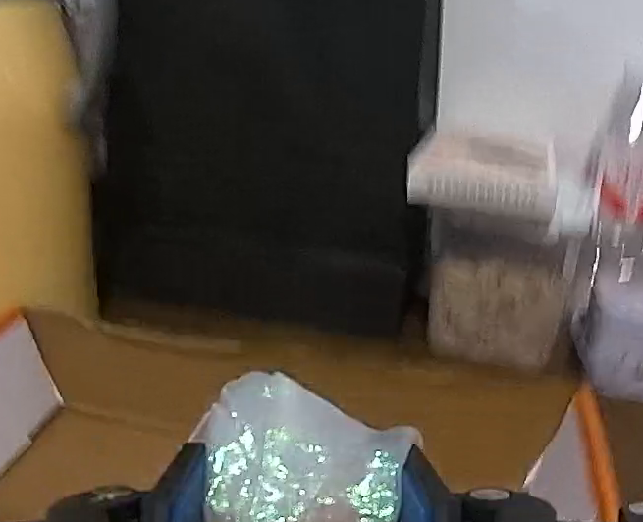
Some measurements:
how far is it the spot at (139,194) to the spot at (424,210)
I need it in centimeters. 23.0 centimeters
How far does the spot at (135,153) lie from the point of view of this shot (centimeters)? 57.5 centimeters
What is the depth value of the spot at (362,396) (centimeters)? 38.9 centimeters
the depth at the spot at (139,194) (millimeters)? 584 millimeters
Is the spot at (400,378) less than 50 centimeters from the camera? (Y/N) Y
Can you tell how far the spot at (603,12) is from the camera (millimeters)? 543 millimeters
